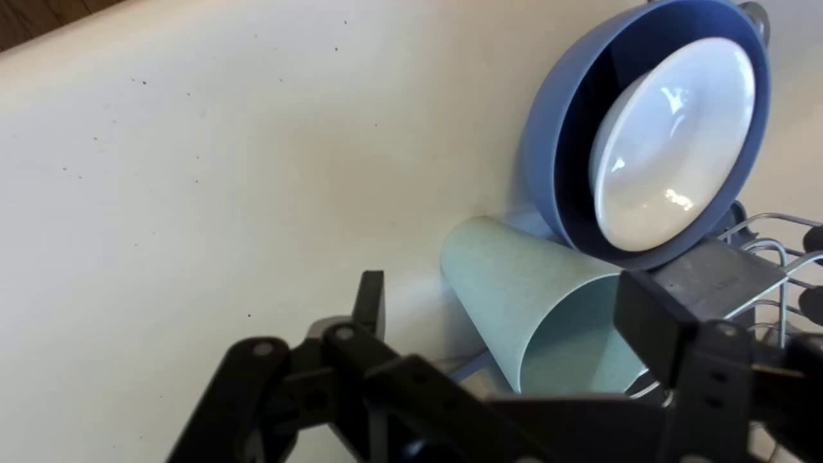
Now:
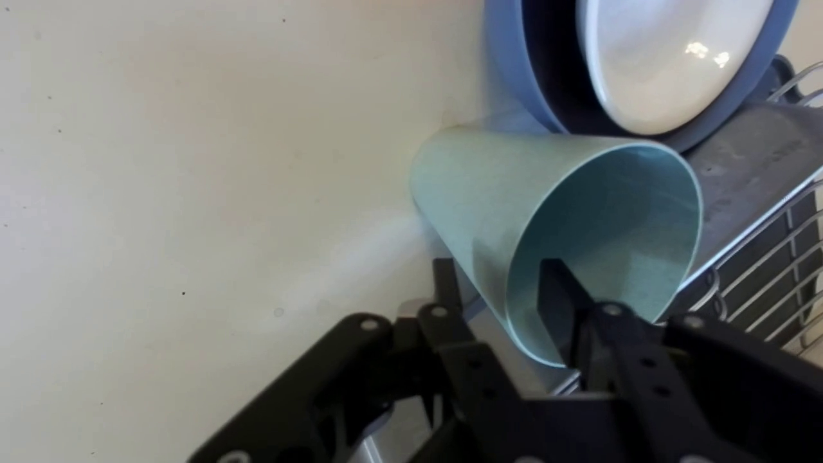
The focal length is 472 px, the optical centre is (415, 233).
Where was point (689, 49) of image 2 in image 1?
[664, 193]
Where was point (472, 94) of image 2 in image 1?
[500, 194]
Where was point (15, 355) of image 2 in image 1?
[110, 347]
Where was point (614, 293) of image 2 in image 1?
[591, 371]
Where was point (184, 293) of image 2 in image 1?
[250, 316]
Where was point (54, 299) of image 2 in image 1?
[154, 307]
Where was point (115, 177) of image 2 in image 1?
[227, 220]
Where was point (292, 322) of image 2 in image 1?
hidden
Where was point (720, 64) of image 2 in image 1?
[685, 208]
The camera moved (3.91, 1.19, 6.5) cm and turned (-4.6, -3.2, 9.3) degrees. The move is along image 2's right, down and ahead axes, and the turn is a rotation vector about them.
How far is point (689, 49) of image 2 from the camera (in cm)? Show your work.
In image 1: (664, 193)
Lens distortion: small
Without the rotation = (664, 193) rotated by (4.6, 3.2, -9.3) degrees = (689, 109)
Parallax in y = 109 - 49 = 60 px
Pixels from centre = 109 - 233 = -124 px
Depth = (focal length * move down - pixels from centre * move ahead) / parallax = (472 * 1.19 - (-124) * 6.5) / 60 = (561.68 - (-806)) / 60 = 1367.68 / 60 = 22.8 cm
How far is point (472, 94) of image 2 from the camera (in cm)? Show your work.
In image 1: (500, 194)
Lens distortion: small
Without the rotation = (500, 194) rotated by (4.6, 3.2, -9.3) degrees = (518, 139)
Parallax in x = 518 - 472 = 46 px
Pixels from centre = 518 - 415 = 103 px
Depth = (focal length * move right - pixels from centre * move ahead) / parallax = (472 * 3.91 - 103 * 6.5) / 46 = (1845.52 - 669.5) / 46 = 1176.02 / 46 = 25.6 cm
